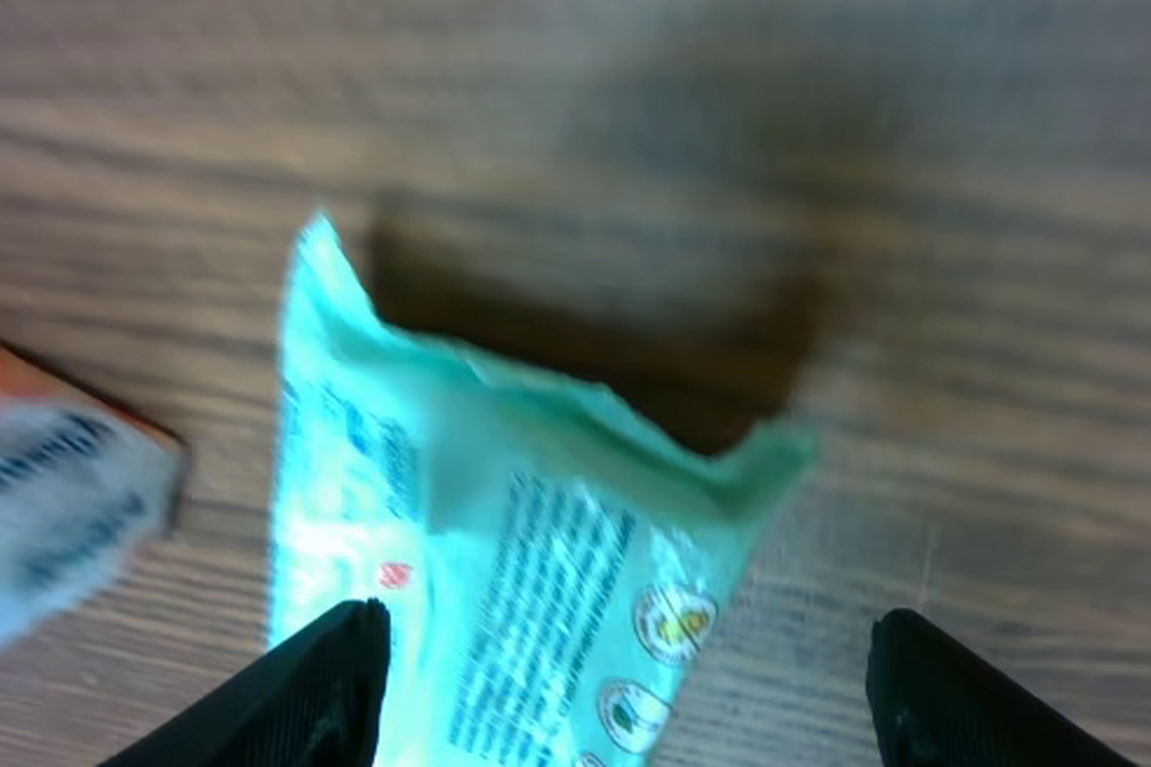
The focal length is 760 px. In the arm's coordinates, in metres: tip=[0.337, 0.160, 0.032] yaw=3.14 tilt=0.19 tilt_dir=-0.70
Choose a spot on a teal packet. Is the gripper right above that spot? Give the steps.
Teal packet: pixel (492, 501)
Going straight down, the gripper lands at: (640, 613)
Offset right in the image: about -0.020 m
Offset up in the image: about 0.014 m
Image right, in the arm's axes = (cos(yaw), sin(yaw)) = (cos(3.14), sin(3.14)) = (-1.000, 0.002)
Image up, in the arm's axes = (-sin(yaw), cos(yaw)) = (-0.002, -1.000)
Move = offset right * image right + offset up * image up = -0.020 * (-1.000, 0.002) + 0.014 * (-0.002, -1.000) = (0.020, -0.014) m
Target = tip + move = (0.337, 0.160) + (0.020, -0.014) = (0.357, 0.146) m
Length of the move = sqrt(0.020^2 + (-0.014)^2) = 0.024 m
Lined up (within 0.02 m)? 0.024 >= 0.02, so no
